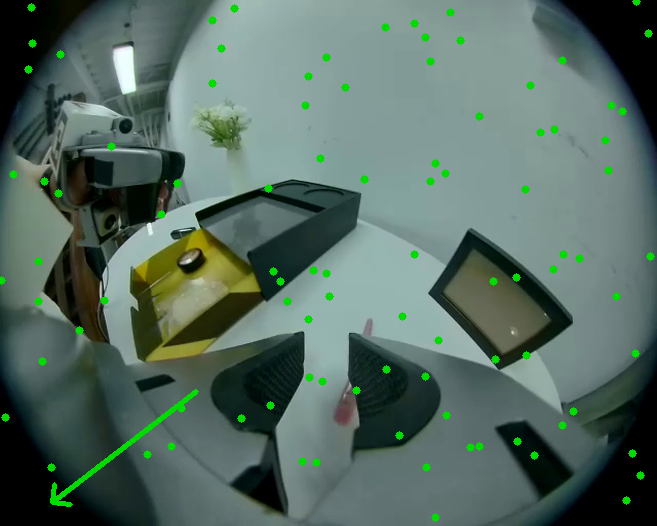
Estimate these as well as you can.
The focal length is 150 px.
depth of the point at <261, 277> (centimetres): 16.6
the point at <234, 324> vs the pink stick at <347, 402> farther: point at <234, 324>
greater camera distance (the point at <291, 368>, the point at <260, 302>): point at <260, 302>
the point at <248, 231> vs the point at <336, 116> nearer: point at <248, 231>
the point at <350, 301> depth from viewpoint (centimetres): 19.8
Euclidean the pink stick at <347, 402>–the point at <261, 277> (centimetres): 15.3
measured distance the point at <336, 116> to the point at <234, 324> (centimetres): 45.1
